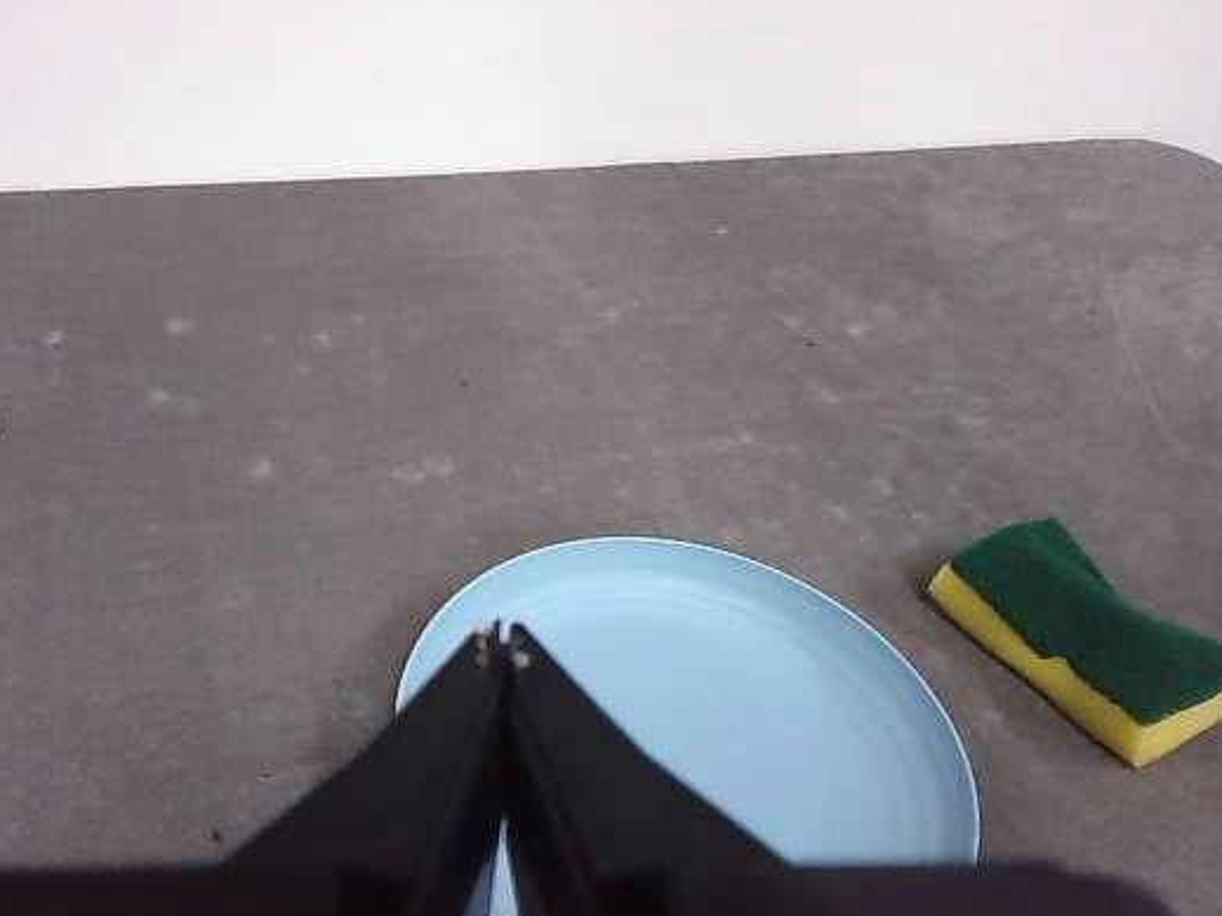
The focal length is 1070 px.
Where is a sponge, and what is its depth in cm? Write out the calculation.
Location: (1088, 634)
Endpoints: (1040, 694), (1120, 594)
Span in pixels = √((1120 - 1040)² + (694 - 594)²) = 128 px
True span ≈ 5.2 cm
Depth = focal length · true span / span in pixels = 1070 · 5.2 / 128 = 43.5 cm
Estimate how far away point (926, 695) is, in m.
0.404
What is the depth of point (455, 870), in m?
0.091
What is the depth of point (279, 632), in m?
0.431
